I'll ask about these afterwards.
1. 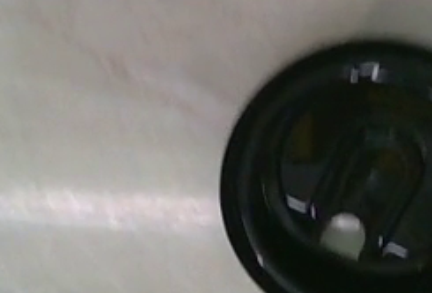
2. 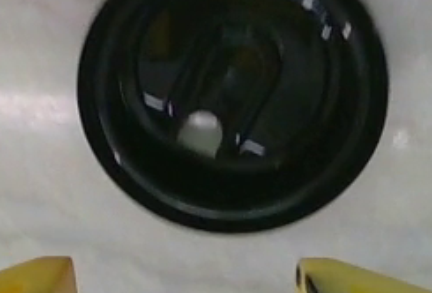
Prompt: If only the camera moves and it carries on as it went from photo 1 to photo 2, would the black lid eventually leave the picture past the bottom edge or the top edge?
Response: the top edge

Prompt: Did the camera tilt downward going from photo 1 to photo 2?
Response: yes

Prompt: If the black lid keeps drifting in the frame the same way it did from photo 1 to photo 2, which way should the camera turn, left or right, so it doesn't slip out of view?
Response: left

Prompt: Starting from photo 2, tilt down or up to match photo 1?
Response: up

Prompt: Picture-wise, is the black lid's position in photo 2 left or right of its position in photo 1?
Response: left

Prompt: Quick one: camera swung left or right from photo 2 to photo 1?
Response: left

